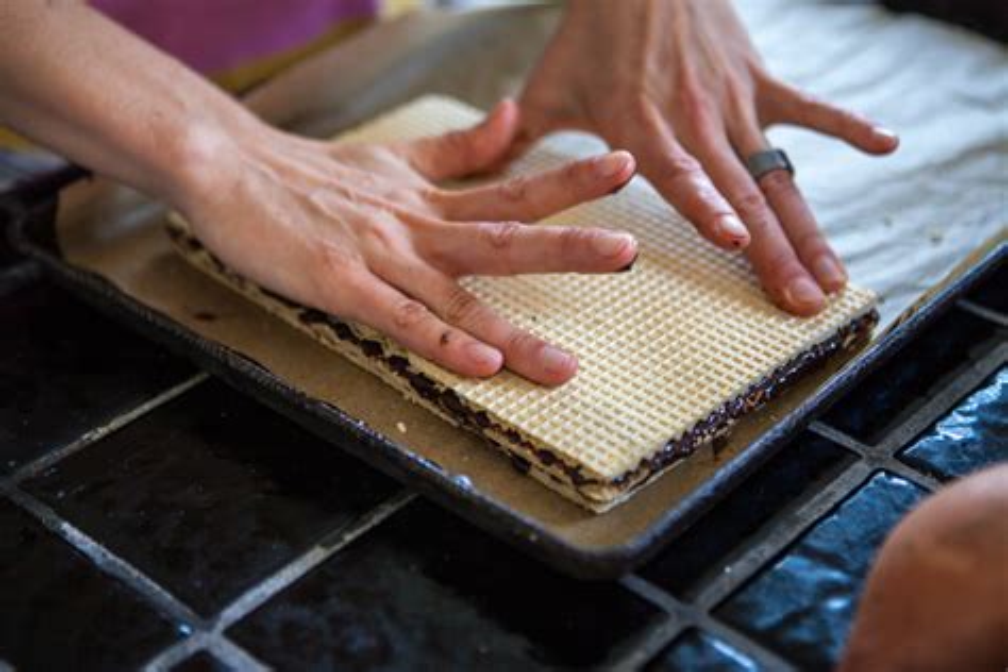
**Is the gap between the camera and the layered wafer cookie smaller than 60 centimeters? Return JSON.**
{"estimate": false}

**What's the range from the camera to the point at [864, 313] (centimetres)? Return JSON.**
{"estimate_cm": 85.3}

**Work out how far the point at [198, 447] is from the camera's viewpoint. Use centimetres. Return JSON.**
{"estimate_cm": 81.4}

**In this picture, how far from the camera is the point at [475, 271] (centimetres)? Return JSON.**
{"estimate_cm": 84.8}

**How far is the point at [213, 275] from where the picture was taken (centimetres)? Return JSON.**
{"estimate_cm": 91.7}

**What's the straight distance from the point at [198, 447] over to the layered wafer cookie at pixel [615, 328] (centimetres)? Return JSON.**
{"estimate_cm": 17.7}

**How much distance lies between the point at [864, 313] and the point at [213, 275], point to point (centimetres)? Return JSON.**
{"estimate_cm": 29.1}

